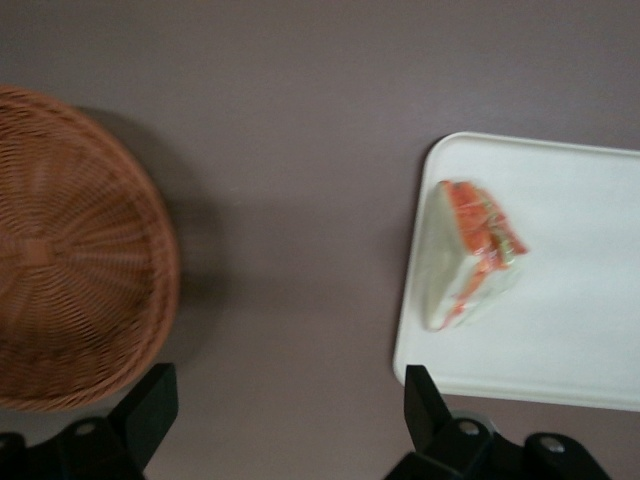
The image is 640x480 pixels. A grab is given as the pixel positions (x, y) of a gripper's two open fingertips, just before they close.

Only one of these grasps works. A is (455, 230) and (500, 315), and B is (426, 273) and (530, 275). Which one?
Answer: B

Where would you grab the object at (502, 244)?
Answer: [[424, 275], [530, 285]]

